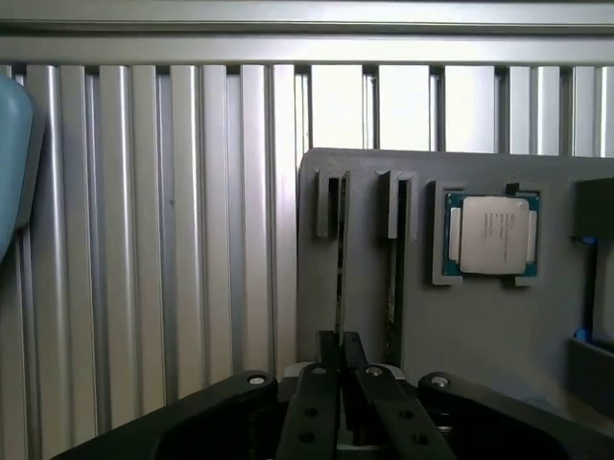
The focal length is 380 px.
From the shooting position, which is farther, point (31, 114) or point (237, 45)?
point (237, 45)

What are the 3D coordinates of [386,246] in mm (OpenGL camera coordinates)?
(44, -7, -209)

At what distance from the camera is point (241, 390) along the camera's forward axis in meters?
0.10

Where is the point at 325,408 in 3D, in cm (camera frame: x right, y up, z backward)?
(0.5, -4.0, -8.7)

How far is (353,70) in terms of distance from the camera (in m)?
0.22

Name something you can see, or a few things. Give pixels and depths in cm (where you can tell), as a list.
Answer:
- ram (340, 278)
- holder tray (481, 326): 21.2 cm

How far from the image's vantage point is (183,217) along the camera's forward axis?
21.6 cm

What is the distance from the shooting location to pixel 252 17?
0.21 metres

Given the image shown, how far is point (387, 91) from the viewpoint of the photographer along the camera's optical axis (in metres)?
0.22

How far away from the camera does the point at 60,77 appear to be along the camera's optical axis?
0.21 metres

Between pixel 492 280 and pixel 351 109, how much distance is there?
126 millimetres

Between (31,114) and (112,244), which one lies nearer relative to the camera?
(31,114)

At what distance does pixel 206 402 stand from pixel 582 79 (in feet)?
0.87

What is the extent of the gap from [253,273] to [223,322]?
0.110ft

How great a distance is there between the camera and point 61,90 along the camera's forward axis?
212 mm

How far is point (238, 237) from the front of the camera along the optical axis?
0.22 metres

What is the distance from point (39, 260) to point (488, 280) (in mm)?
255
